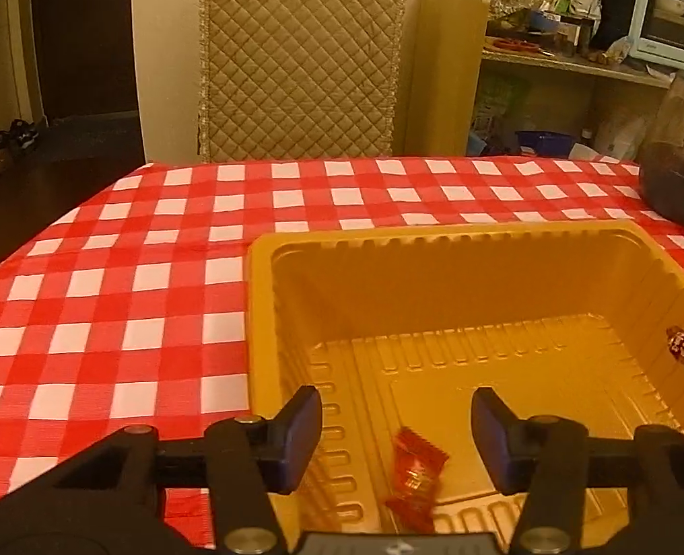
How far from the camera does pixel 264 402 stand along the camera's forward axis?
0.631ft

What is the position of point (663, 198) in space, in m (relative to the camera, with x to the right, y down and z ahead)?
(0.341, -0.085, 0.453)

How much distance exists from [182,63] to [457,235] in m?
1.098

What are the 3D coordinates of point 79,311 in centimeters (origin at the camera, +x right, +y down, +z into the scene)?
(-18.7, 2.4, 32.0)

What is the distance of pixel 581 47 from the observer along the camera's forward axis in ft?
3.140

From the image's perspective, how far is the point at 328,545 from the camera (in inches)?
2.37

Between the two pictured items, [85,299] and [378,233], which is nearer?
[378,233]

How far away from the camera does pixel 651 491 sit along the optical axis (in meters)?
0.064

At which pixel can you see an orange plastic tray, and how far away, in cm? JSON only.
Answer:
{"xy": [446, 237], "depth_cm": 29.6}

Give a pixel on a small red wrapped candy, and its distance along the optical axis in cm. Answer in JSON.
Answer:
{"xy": [415, 479], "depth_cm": 23.1}

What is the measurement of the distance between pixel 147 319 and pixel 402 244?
0.573 feet

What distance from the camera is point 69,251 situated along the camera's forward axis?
0.374 m

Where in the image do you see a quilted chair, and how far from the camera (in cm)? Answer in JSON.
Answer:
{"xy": [297, 58], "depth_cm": 96.7}

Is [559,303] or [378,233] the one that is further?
[559,303]

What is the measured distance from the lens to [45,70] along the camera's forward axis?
2431mm

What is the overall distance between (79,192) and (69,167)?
312 millimetres

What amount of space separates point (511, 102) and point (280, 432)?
1.368 m

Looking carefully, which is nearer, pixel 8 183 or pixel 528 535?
pixel 528 535

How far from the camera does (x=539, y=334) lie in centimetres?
32.1

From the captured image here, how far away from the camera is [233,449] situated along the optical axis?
0.295 ft
